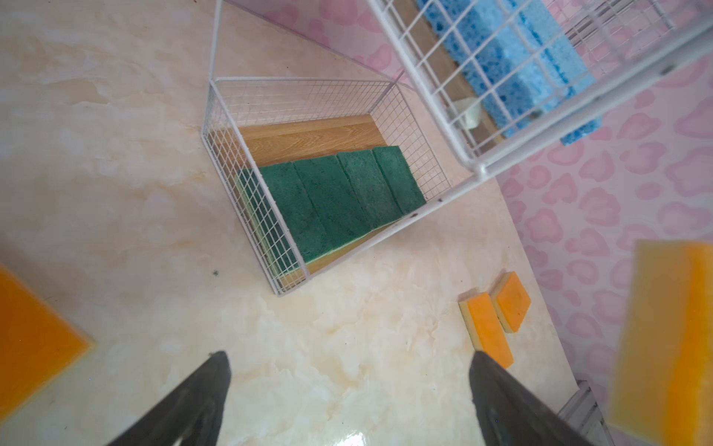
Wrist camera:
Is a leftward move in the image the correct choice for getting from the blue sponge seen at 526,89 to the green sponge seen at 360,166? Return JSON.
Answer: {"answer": "yes"}
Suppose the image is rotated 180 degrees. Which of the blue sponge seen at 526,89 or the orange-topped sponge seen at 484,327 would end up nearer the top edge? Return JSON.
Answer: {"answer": "the orange-topped sponge"}
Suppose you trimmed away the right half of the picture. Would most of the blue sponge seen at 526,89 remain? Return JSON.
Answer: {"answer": "no"}
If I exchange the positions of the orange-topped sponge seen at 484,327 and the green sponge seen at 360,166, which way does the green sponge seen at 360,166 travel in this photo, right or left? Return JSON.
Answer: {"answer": "right"}
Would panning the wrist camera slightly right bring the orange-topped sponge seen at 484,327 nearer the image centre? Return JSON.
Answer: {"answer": "yes"}
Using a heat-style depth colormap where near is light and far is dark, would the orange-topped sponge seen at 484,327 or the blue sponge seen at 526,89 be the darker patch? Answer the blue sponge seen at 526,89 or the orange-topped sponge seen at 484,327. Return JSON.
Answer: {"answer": "the orange-topped sponge"}
